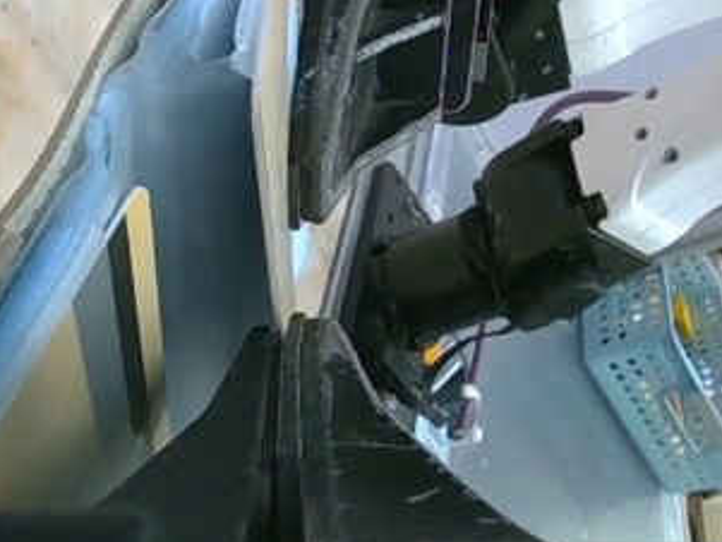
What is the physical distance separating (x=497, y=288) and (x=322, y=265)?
94 millimetres

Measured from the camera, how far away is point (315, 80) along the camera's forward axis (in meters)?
0.191

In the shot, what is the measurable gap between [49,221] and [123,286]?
0.053 feet

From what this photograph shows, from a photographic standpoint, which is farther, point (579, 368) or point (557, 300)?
point (579, 368)

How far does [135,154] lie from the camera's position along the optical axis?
115mm

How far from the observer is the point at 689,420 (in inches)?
36.67

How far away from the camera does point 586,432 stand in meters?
0.872

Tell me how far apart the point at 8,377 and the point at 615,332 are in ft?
2.811

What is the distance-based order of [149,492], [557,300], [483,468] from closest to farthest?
[149,492] → [557,300] → [483,468]

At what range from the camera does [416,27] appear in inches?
9.05

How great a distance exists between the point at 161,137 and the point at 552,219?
0.419 meters

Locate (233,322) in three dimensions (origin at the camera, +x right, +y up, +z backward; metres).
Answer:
(-0.017, -0.007, -0.140)

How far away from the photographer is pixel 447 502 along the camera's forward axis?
0.294ft

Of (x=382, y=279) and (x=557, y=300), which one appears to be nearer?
(x=557, y=300)

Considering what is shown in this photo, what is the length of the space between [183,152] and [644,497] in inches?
36.02

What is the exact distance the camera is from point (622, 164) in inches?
19.71

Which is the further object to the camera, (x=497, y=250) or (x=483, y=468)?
(x=483, y=468)

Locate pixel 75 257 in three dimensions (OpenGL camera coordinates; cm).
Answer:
(-2.9, 0.1, -10.3)

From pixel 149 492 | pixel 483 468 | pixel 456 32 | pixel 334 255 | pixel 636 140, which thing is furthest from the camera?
pixel 483 468

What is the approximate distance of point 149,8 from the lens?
0.117 meters

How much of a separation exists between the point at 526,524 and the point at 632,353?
256mm

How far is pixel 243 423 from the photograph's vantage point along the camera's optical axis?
10.7 centimetres

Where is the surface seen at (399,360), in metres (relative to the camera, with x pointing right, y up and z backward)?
(0.020, -0.049, -0.575)
